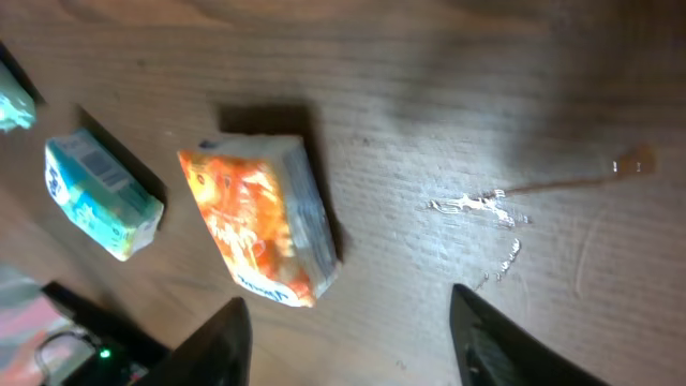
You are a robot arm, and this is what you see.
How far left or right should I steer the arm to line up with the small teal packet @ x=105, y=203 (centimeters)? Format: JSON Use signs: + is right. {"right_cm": -13.8}
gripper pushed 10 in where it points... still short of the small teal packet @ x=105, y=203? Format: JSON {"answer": false}
